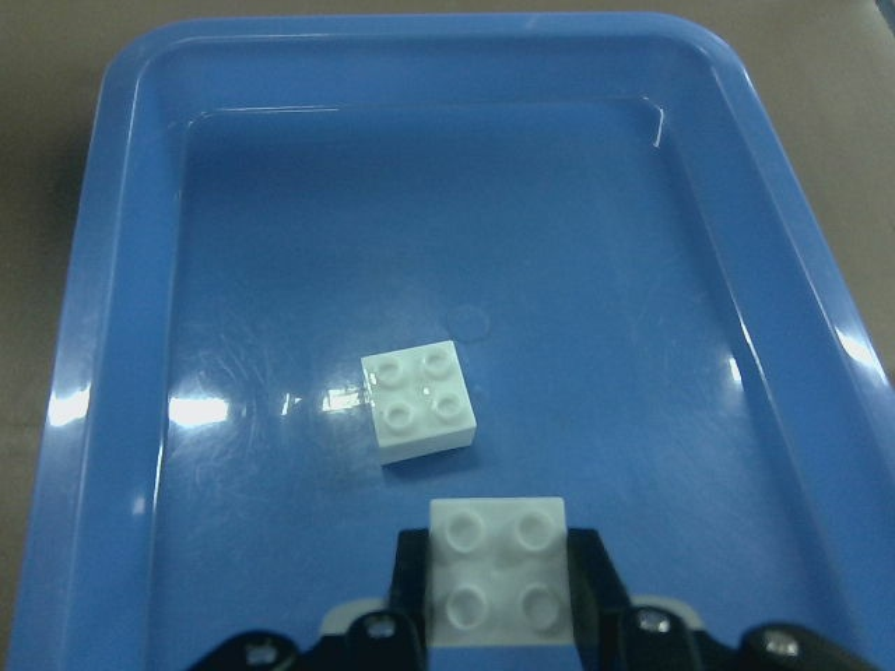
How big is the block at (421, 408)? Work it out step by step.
Physical span: about 3.5 cm
Opposite edges: (410, 349), (430, 452)
Apparent span = sqrt((430 - 410)^2 + (452 - 349)^2) = 105 px
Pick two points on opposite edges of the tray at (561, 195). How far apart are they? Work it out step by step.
Physical span: about 26.3 cm
Opposite edges: (59, 342), (867, 339)
Apparent span = sqrt((867 - 59)^2 + (342 - 339)^2) = 808 px
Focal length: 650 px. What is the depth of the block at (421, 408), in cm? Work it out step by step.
Distance from the camera = focal length * physical span / apparent span = 650 * 3.5 / 105 = 21.7 cm
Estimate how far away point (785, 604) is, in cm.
20.7
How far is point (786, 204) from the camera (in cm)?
24.7
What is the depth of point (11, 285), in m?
0.243
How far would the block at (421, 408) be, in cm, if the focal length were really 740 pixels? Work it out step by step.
Distance from the camera = focal length * physical span / apparent span = 740 * 3.5 / 105 = 24.7 cm
